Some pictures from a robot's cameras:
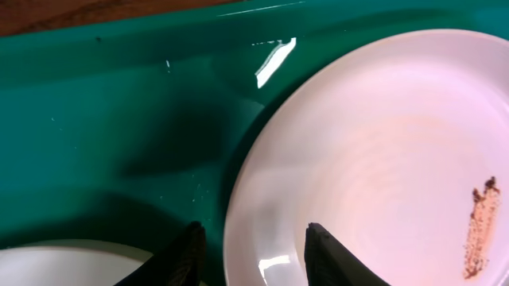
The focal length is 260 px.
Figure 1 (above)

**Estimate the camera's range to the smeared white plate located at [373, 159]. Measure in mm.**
approx. 130 mm

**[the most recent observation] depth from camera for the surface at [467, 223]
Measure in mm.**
approx. 143 mm

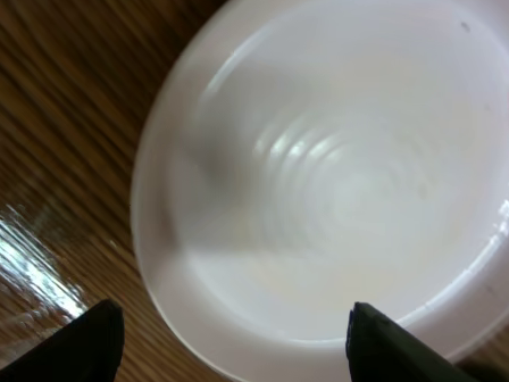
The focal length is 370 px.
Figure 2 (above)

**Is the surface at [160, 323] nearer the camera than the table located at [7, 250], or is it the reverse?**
the table located at [7, 250]

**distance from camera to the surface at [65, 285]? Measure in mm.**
approx. 154 mm

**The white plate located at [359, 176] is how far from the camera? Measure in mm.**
approx. 165 mm

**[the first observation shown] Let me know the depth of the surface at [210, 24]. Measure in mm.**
approx. 104 mm

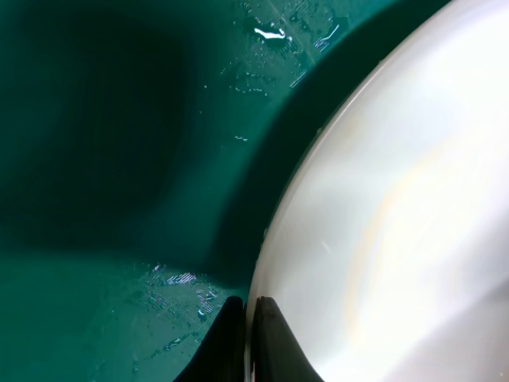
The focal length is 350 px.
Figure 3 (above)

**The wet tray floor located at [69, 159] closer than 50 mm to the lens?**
no

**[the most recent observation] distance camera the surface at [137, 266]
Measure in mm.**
approx. 97 mm

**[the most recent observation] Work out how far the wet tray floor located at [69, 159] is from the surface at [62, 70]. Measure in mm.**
approx. 21 mm

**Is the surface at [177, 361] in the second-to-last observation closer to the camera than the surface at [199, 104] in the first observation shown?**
no

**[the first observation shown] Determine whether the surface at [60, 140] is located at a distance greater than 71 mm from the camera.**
yes

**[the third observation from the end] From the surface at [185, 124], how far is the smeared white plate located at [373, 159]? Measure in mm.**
approx. 95 mm

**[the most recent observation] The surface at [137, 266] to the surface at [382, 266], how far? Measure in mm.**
approx. 74 mm

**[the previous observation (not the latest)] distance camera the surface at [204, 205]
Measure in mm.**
approx. 154 mm

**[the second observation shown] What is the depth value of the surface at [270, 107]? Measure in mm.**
approx. 147 mm

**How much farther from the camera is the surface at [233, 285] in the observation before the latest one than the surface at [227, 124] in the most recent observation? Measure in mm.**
80 mm

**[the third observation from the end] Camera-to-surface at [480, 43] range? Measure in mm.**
approx. 120 mm

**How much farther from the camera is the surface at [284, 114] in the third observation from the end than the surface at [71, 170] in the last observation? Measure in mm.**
32 mm

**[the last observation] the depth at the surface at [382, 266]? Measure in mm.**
approx. 108 mm

